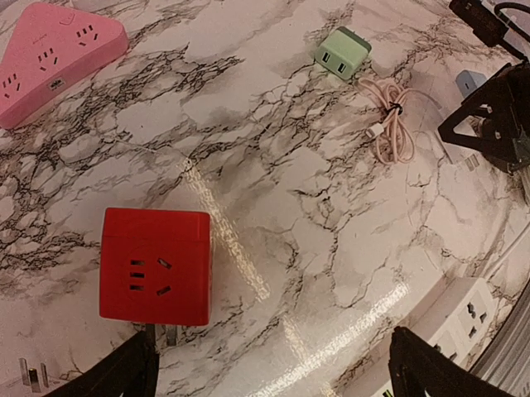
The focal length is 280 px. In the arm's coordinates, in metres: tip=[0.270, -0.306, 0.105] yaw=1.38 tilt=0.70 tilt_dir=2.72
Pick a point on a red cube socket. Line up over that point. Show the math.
Red cube socket: at (154, 266)
Where the gripper would land: (247, 313)
Offset right in the image ≈ -0.053 m
Offset up in the image ≈ 0.031 m
Image right, in the arm's axes = (cos(yaw), sin(yaw)) = (cos(1.38), sin(1.38)) = (0.190, 0.982)
Image up, in the arm's axes = (-sin(yaw), cos(yaw)) = (-0.982, 0.190)
Move = offset right × image right + offset up × image up = -0.053 × (0.190, 0.982) + 0.031 × (-0.982, 0.190) = (-0.041, -0.046) m
Target = tip + move = (0.270, -0.306) + (-0.041, -0.046) = (0.229, -0.352) m
Length of the move = √((-0.041)² + (-0.046)²) = 0.062 m
Already lined up (within 0.02 m)? 0.062 ≥ 0.02, so no
